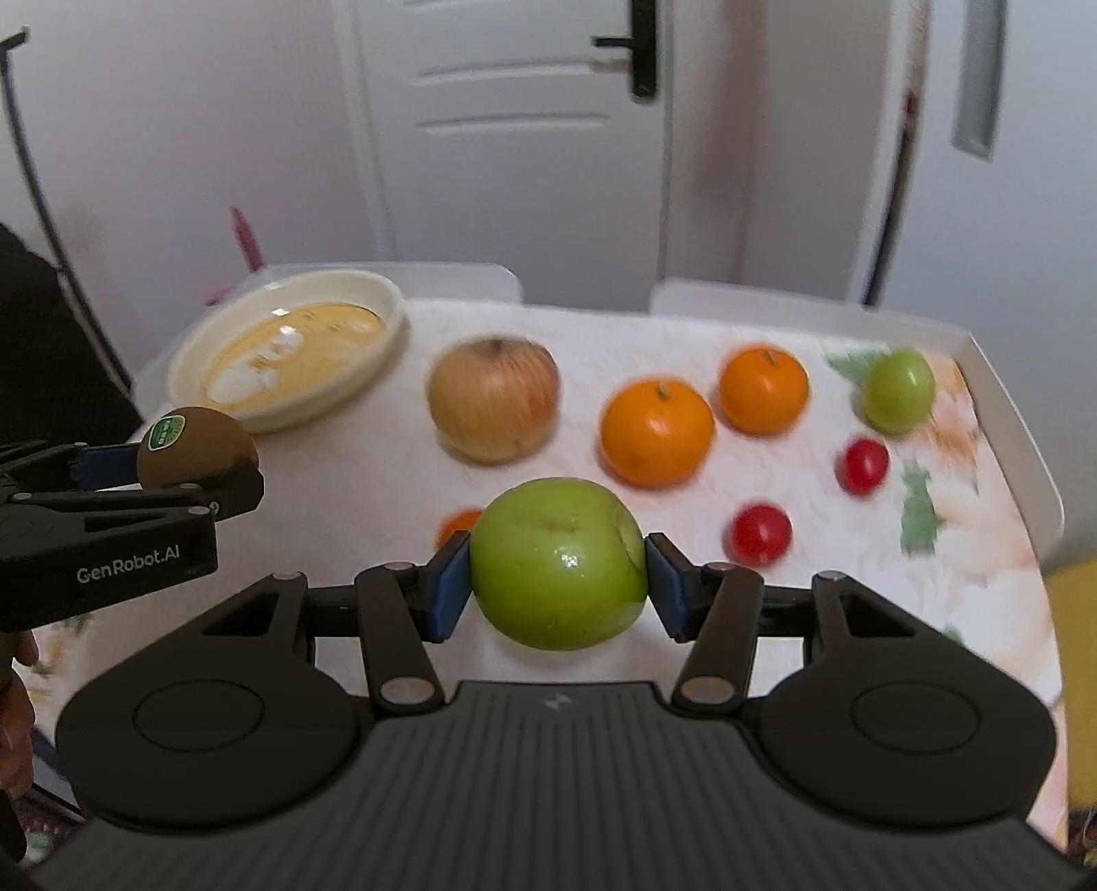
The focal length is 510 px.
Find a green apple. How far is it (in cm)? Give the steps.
Location: (557, 549)
Edge pixels: (472, 569), (644, 558)
Size in the image = √((644 − 472)² + (569 − 558)²) = 172 px
Actual size ≈ 4.2 cm
Distance = focal length × actual size / size in the image = 510 × 4.2 / 172 = 12.5 cm
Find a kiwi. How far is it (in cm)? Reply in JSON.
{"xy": [196, 441], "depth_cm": 16.6}
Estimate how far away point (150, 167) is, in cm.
59.6
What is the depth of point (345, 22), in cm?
91.6
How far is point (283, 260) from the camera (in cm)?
102.6
